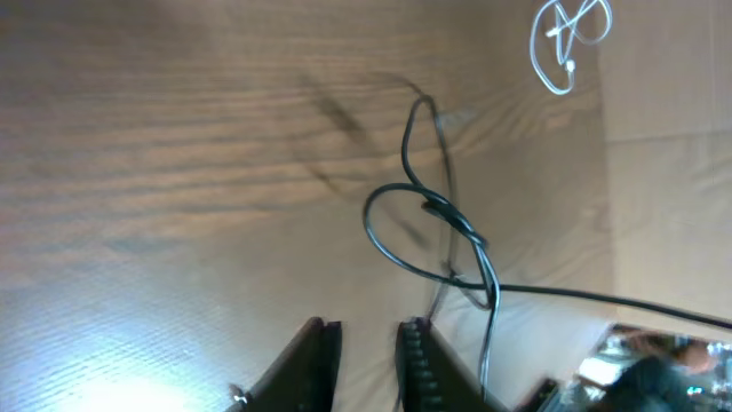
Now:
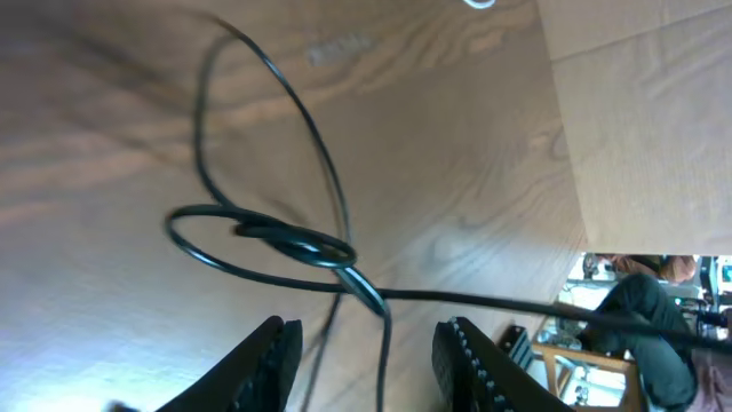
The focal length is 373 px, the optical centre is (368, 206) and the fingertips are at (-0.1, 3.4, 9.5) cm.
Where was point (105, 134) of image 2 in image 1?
[306, 166]
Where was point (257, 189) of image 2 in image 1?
[395, 216]
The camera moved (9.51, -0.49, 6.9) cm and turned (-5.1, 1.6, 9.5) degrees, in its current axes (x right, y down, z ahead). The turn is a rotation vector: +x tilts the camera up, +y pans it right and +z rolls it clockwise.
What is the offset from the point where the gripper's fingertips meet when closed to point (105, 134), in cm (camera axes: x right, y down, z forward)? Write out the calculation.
Match in image 1: (306, 166)
Lens distortion: small
With the camera's turn undone = (306, 166) rotated by (5.1, -1.6, -9.5) degrees = (286, 144)
Shift in x = 286 - 105 = 181 px
Pixels from centre = 286 - 368 = -82 px
Depth = (focal length · move right - pixels from centre · move ahead) / shift = (373 · 9.51 - (-82) · 6.9) / 181 = (3547.23 - (-565.8)) / 181 = 4113.03 / 181 = 22.7 cm
Right of the camera ≈ -16.2 cm
Down from the camera ≈ -4.5 cm
Offset = (right, down, depth) - fingertips = (-16.2, -4.5, 22.7) - (-0.1, 3.4, 9.5) = (-16.1, -7.9, 13.2) cm
Between the fingers? no
